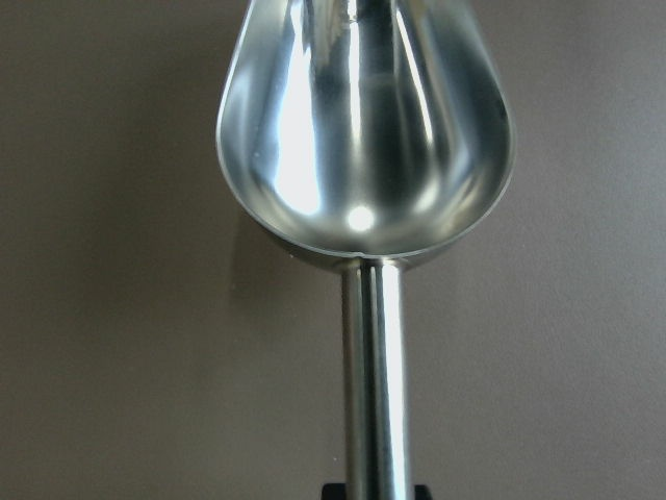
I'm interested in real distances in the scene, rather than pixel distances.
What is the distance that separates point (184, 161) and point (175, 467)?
0.128m

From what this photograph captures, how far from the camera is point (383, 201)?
14.9 cm

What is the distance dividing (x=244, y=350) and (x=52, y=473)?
3.49 inches

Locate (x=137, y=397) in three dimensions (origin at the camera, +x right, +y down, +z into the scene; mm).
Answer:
(-80, 61, 196)

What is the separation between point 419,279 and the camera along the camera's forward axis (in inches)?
8.05

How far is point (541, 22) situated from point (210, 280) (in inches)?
7.69

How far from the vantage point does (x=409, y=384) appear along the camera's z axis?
19.7 cm

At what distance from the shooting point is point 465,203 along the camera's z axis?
0.147 metres

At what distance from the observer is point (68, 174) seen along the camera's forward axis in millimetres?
213

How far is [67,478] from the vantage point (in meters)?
0.190

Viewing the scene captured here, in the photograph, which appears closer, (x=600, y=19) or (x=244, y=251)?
(x=244, y=251)

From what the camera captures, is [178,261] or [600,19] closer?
[178,261]

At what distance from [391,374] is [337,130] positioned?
80 mm

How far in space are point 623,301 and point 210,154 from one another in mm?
190

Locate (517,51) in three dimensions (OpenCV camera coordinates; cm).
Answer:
(8.6, -9.2, 22.5)

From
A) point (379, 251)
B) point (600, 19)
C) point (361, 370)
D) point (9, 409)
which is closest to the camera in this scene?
point (361, 370)

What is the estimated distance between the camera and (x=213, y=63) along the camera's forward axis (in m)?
0.224

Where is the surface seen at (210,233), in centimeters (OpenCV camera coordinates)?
(-5.4, -0.6, 20.9)

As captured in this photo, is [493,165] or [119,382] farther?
[119,382]

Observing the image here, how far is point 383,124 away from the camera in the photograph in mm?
155

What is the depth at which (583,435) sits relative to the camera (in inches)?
7.63

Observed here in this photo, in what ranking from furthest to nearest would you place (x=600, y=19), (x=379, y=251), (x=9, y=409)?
(x=600, y=19)
(x=9, y=409)
(x=379, y=251)
